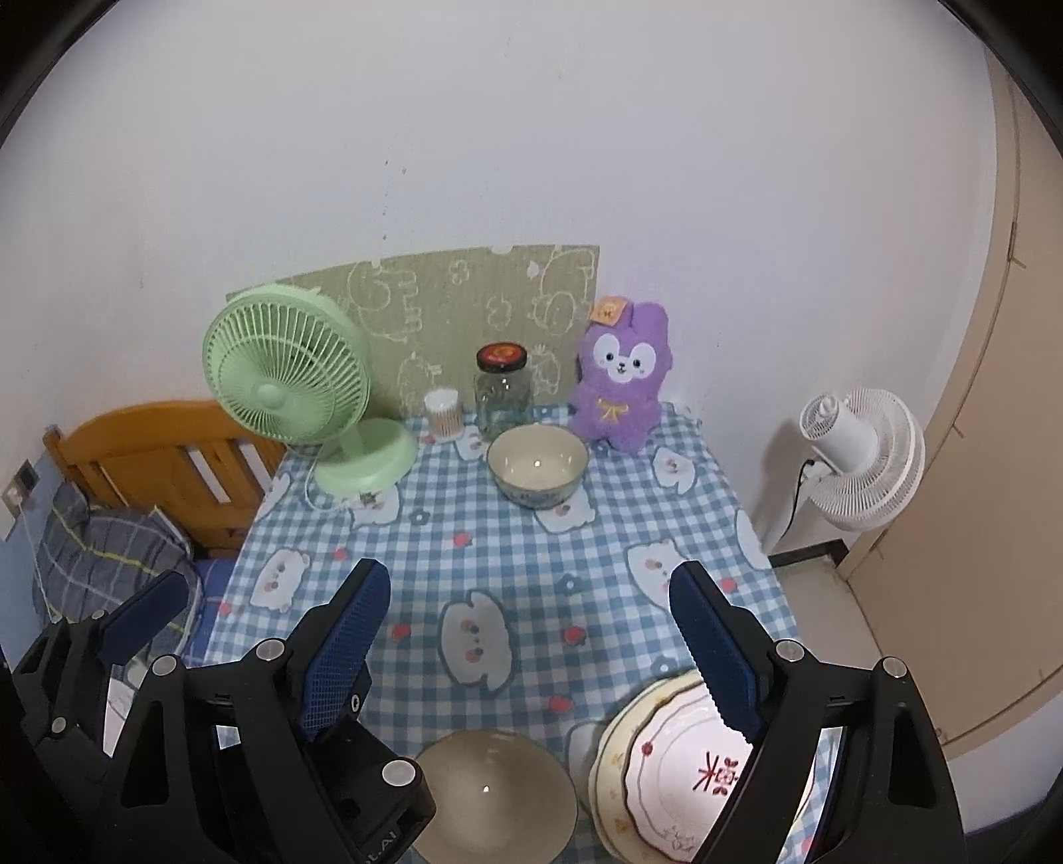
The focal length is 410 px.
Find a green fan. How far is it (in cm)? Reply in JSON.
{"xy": [286, 361], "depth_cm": 35.2}
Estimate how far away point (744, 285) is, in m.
0.567
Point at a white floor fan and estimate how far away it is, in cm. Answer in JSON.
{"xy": [869, 436], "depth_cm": 55.4}
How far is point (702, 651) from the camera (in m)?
0.089
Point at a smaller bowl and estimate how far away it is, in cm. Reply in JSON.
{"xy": [537, 463], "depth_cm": 54.3}
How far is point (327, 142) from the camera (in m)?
0.374
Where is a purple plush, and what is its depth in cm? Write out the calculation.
Pixel: (625, 361)
Edge pixels: (609, 441), (636, 303)
Apparent span = sqrt((636 - 609)^2 + (441 - 303)^2) = 141 px
True span: about 20.7 cm
Distance from the camera = focal length * true span / apparent span = 410 * 20.7 / 141 = 60.2 cm
